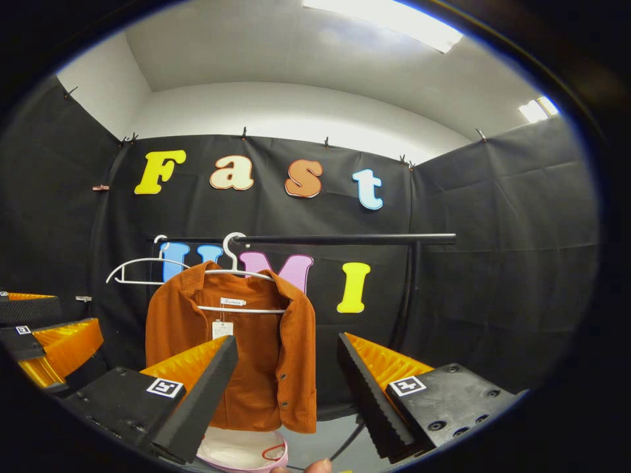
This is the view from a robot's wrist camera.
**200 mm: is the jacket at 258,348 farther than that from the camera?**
Yep.

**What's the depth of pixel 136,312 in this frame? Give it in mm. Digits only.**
717

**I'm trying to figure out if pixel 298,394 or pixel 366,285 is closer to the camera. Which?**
pixel 298,394

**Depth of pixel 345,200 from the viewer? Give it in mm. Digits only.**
1132

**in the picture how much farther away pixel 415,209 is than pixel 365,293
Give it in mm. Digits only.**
212

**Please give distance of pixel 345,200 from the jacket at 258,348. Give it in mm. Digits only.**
928

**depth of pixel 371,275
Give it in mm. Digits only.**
1084

